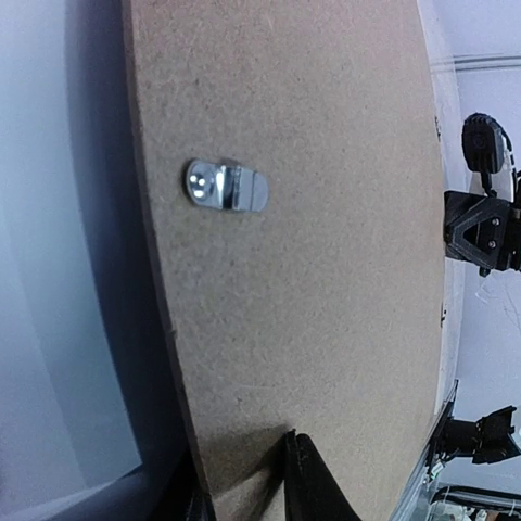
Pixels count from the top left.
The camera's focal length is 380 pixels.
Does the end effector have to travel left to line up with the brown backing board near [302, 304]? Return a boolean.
false
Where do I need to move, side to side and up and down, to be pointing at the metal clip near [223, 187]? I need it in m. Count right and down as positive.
[-0.005, -0.067]
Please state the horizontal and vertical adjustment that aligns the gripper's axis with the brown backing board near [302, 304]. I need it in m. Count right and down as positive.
[0.015, -0.030]
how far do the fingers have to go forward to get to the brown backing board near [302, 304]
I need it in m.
0.027
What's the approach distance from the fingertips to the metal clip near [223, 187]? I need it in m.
0.013
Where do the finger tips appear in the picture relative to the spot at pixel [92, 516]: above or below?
above
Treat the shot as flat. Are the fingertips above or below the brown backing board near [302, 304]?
below
